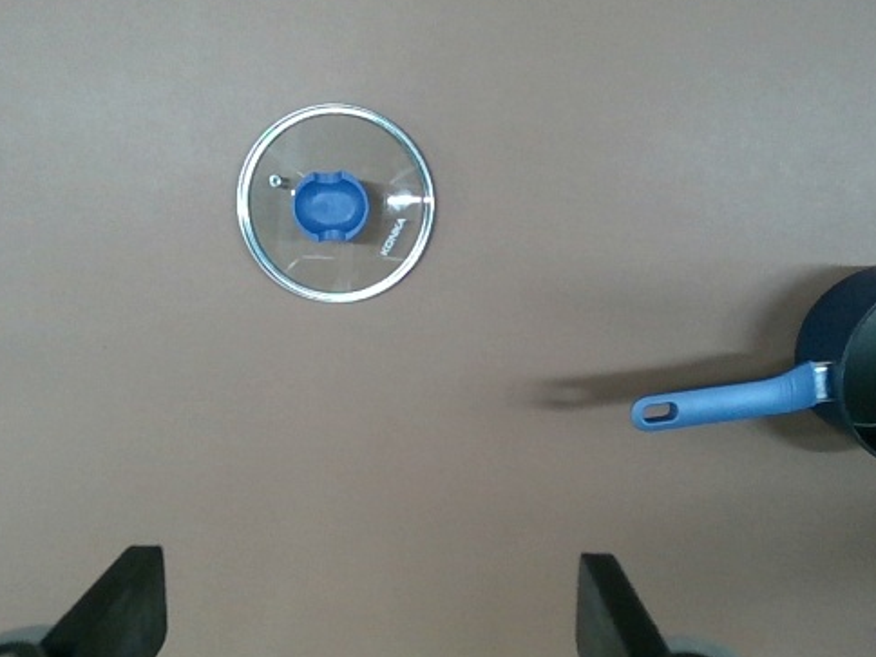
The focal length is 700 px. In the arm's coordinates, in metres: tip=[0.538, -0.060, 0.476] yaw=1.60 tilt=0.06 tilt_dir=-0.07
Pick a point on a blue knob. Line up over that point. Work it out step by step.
Blue knob: at (332, 207)
Going straight down, the gripper lands at: (408, 320)
Gap right in the picture ≈ -0.059 m
Gap up in the picture ≈ 0.101 m
Picture right, in the arm's axes = (cos(yaw), sin(yaw)) = (cos(1.60), sin(1.60)) = (-0.029, 1.000)
Picture up, in the arm's axes = (-sin(yaw), cos(yaw)) = (-1.000, -0.029)
Move = gap right * picture right + gap up * picture up = -0.059 * (-0.029, 1.000) + 0.101 * (-1.000, -0.029) = (-0.099, -0.062) m
New position = tip + move = (0.538, -0.060) + (-0.099, -0.062) = (0.439, -0.122) m
Distance to move = sqrt((-0.099)^2 + (-0.062)^2) = 0.117 m
Lined up before the move (within 0.02 m)? 0.117 >= 0.02, so no
